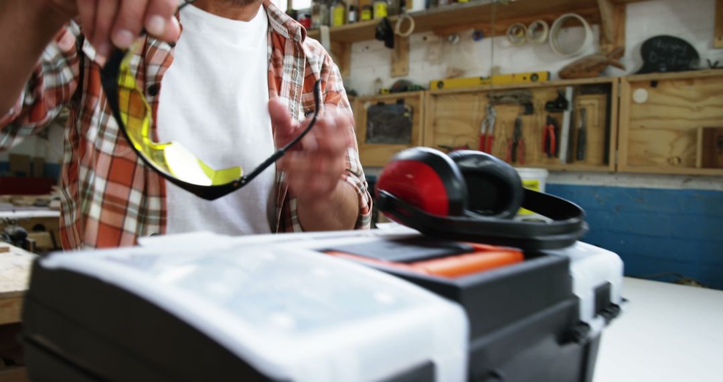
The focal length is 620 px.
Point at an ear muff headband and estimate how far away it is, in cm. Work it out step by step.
Location: (475, 222)
Endpoints: (378, 184), (585, 232)
Size in the image = sqrt((585 - 378)^2 + (232 - 184)^2) = 212 px
Real size ≈ 16.9 cm
Distance = focal length * real size / size in the image = 620 * 16.9 / 212 = 49.4 cm
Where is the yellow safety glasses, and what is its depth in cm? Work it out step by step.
Location: (172, 151)
Endpoints: (102, 88), (248, 181)
Size in the image = sqrt((248 - 102)^2 + (181 - 88)^2) = 173 px
Real size ≈ 15.9 cm
Distance = focal length * real size / size in the image = 620 * 15.9 / 173 = 57.0 cm
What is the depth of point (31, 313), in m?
0.42
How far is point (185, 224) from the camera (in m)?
0.71
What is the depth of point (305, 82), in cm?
79.8
